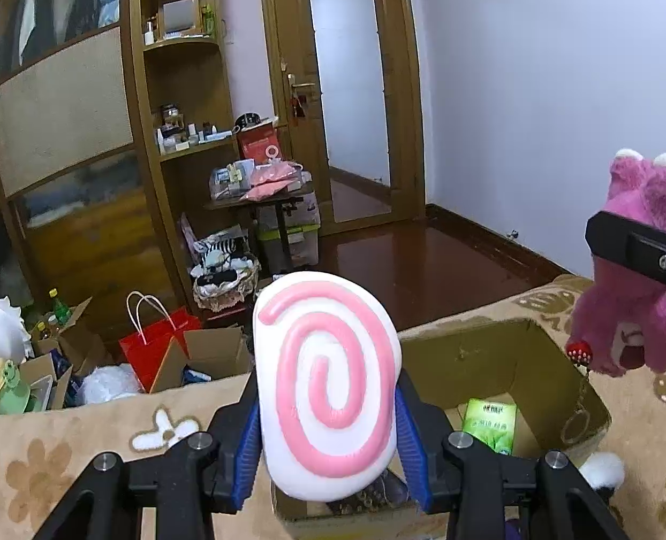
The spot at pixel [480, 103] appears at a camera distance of 58.1 in.
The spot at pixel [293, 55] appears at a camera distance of 60.7 in.
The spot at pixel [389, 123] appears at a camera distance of 74.2 in.
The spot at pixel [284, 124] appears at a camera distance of 65.5 in.
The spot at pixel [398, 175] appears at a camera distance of 80.8 in.
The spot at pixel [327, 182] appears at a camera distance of 75.2 in.
